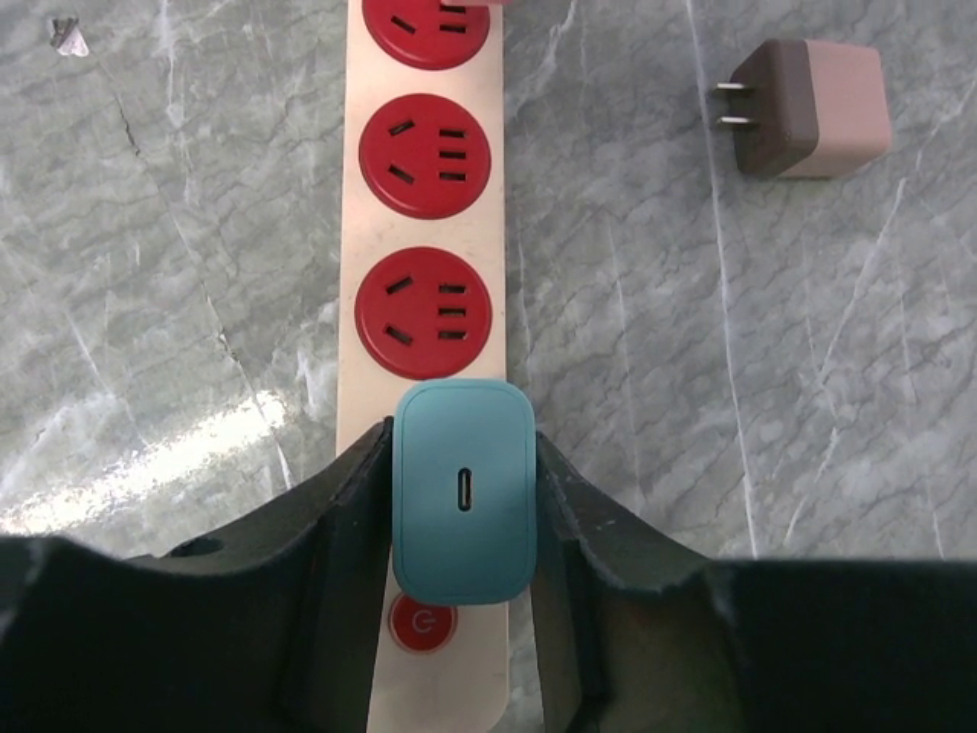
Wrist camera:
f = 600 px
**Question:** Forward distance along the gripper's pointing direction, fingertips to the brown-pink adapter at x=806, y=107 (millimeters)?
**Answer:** about 113 millimeters

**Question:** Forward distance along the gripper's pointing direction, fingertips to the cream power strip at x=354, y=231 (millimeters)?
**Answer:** about 50 millimeters

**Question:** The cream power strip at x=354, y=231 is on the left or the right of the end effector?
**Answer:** left

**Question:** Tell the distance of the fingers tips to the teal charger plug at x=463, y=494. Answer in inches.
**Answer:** about 1.1 inches

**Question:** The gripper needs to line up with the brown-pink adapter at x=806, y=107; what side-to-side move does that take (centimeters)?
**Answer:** right 11.1 centimeters

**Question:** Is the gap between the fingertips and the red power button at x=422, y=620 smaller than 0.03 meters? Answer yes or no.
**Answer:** no

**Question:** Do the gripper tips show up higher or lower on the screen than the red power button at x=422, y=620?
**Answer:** higher

